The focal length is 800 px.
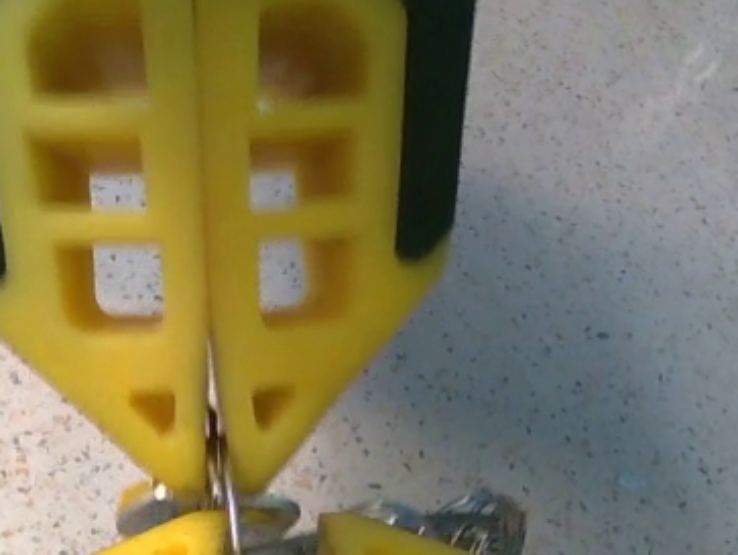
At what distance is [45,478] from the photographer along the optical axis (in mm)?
238

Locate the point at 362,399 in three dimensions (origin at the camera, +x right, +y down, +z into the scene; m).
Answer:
(-0.003, 0.044, 0.289)

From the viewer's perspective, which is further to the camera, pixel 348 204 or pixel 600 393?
pixel 600 393

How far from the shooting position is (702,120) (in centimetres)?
46.0

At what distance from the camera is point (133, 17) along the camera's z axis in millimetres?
70

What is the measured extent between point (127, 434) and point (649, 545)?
0.244 meters

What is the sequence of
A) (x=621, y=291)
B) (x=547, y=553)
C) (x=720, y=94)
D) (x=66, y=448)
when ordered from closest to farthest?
(x=66, y=448)
(x=547, y=553)
(x=621, y=291)
(x=720, y=94)

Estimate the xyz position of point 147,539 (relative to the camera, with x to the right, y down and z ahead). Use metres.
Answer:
(-0.023, 0.027, 0.081)

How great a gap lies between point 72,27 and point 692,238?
369 millimetres

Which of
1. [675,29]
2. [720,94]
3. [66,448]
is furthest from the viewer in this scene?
[675,29]

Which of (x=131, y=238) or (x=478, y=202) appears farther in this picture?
(x=478, y=202)

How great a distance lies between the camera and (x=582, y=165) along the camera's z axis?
408 millimetres

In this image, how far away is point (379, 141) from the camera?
0.261 ft

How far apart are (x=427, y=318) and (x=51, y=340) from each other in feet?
0.813

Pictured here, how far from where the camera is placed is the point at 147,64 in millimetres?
71

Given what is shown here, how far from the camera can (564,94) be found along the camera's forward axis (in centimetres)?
44.3

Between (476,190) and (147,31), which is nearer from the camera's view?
(147,31)

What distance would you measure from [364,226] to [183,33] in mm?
27

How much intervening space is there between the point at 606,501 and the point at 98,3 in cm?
26.6

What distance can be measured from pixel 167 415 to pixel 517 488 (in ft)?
0.713

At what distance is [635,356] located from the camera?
0.336 meters

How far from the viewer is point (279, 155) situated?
3.22 inches

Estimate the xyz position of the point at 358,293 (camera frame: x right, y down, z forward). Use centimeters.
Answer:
(-0.1, 0.2, 8.5)
